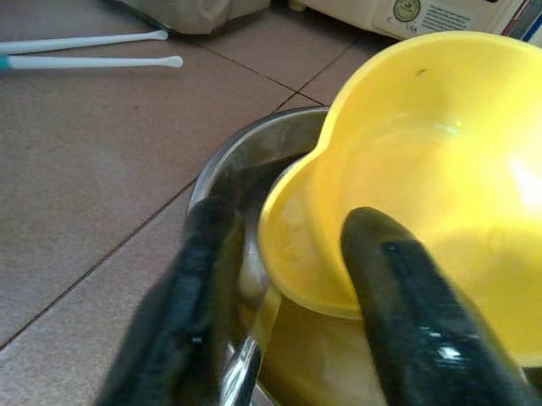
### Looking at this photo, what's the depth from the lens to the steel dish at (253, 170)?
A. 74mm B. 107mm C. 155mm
C. 155mm

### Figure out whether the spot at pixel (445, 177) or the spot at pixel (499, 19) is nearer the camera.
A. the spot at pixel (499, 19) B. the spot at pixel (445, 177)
B. the spot at pixel (445, 177)

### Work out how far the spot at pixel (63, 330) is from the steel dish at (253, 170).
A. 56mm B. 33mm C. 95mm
C. 95mm

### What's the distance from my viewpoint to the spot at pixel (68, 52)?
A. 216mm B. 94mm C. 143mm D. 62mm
A. 216mm

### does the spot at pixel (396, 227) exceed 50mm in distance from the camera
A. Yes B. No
A. Yes

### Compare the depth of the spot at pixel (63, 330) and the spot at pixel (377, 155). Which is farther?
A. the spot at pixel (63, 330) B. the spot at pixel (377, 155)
B. the spot at pixel (377, 155)

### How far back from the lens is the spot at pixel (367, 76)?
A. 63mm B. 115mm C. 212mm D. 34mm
B. 115mm

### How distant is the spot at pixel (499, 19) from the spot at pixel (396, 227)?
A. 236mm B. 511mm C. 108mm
A. 236mm

